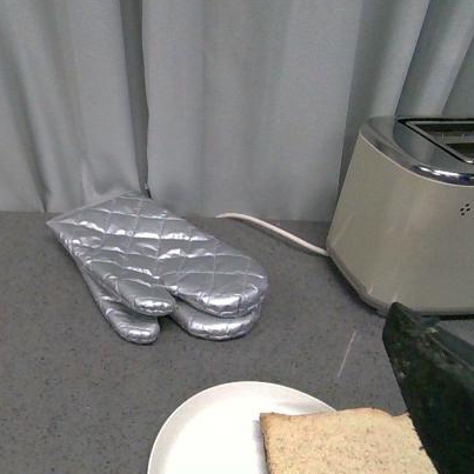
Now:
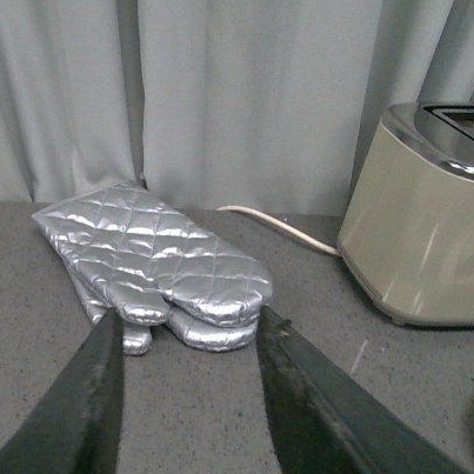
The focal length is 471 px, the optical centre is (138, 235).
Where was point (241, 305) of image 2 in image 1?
[239, 297]
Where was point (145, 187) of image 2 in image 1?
[149, 196]
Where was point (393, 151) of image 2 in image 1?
[371, 158]
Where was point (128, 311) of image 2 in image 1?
[138, 302]
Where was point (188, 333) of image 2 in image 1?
[192, 323]
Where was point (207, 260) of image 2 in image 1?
[208, 259]
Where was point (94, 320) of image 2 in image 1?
[107, 314]
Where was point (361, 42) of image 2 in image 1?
[342, 63]
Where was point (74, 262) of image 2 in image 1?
[87, 263]
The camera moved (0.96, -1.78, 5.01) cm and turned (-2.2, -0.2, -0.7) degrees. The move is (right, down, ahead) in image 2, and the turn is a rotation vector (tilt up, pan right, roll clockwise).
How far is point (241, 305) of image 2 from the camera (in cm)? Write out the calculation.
Same point in image 1: (239, 297)
Lens distortion: small
Without the rotation = (239, 297) rotated by (2.2, 0.2, 0.7) degrees = (240, 280)
Shift in y = 280 − 305 = -25 px
Pixels from centre = 280 − 235 = 45 px
Depth = (focal length × move down − pixels from centre × move ahead) ÷ shift = (471 × (-1.78) − 45 × 5.01) ÷ (-25) = (-838.38 − 225.45) ÷ (-25) = -1063.83 ÷ (-25) = 42.6 cm
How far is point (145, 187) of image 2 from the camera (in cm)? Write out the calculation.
Same point in image 1: (149, 196)
Lens distortion: small
Without the rotation = (149, 196) rotated by (2.2, 0.2, 0.7) degrees = (151, 178)
Shift in y = 178 − 187 = -9 px, too small to triangulate
Depth ≈ 62.3 cm
